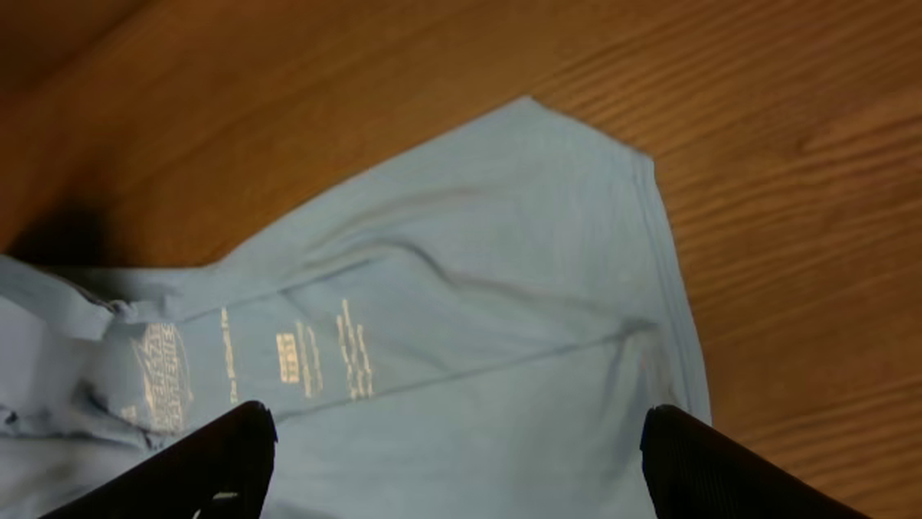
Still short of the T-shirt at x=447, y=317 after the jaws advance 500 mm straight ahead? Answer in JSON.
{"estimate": false}
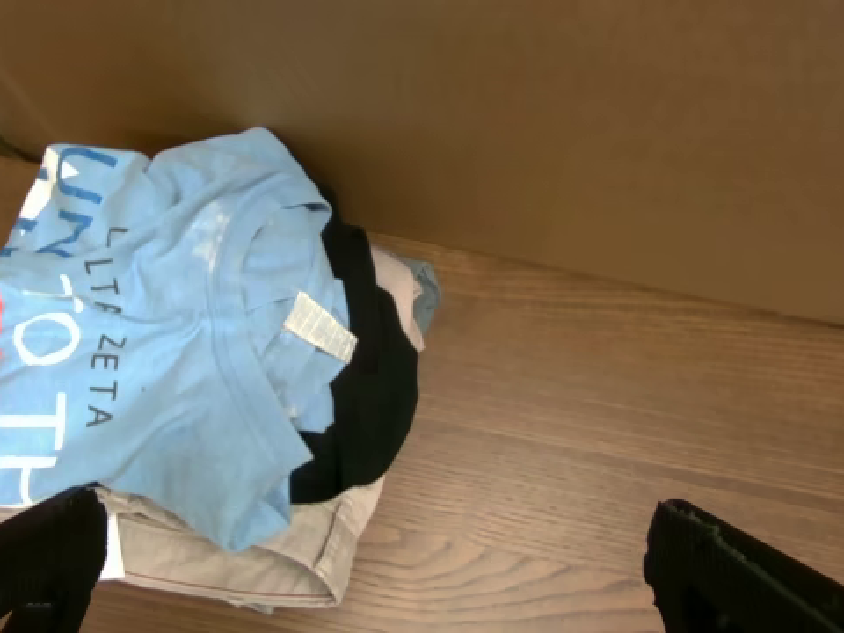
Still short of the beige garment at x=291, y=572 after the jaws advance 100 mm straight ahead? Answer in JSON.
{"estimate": true}
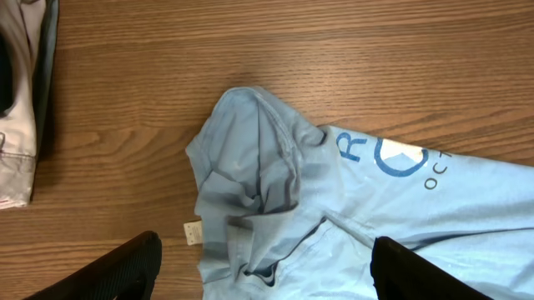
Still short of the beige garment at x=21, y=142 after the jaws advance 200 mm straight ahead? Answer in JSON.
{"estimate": false}
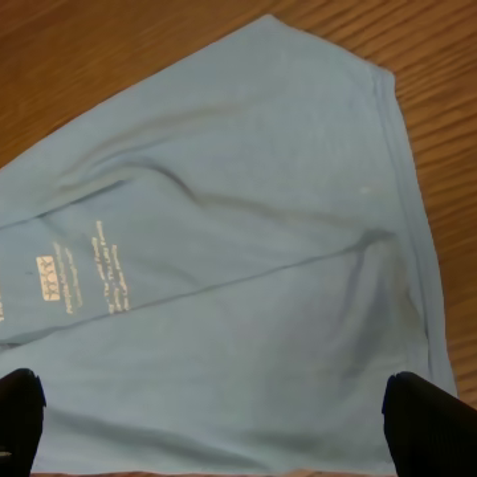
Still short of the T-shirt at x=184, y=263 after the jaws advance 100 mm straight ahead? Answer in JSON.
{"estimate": true}
